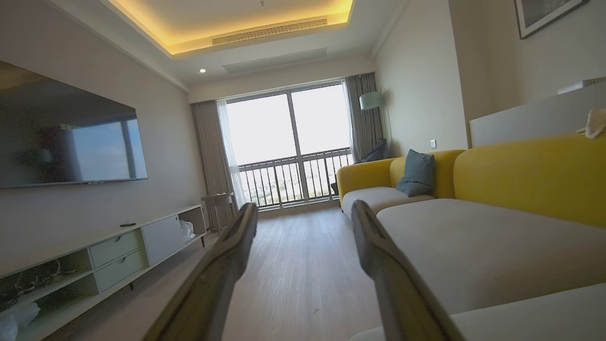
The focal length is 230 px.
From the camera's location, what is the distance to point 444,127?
2054 millimetres

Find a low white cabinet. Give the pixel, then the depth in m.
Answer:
[123,251], 1.550 m

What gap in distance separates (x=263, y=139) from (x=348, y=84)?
5.127ft

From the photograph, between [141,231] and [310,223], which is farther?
[310,223]

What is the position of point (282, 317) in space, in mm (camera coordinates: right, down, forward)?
(-101, 735, 1169)

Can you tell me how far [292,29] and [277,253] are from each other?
2.562 m

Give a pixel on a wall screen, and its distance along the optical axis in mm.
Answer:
[66, 137], 1529 mm

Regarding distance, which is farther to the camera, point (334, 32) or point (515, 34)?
point (334, 32)

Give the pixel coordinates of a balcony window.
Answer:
(293, 141)

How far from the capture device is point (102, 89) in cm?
201.8

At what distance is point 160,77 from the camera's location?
2922 mm

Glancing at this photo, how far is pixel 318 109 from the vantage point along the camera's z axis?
371.7 centimetres

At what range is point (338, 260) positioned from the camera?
170.1cm

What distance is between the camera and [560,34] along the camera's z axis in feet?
4.135

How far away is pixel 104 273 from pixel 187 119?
245.7cm

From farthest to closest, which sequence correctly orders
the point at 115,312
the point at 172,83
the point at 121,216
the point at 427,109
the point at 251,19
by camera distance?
the point at 172,83 > the point at 251,19 > the point at 427,109 > the point at 121,216 > the point at 115,312

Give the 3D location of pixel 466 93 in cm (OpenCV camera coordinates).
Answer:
(127.1, -59.6, 180.3)

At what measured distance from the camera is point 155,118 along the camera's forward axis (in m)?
2.654

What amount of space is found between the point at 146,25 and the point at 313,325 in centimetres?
322.4

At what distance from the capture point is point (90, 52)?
6.438 feet
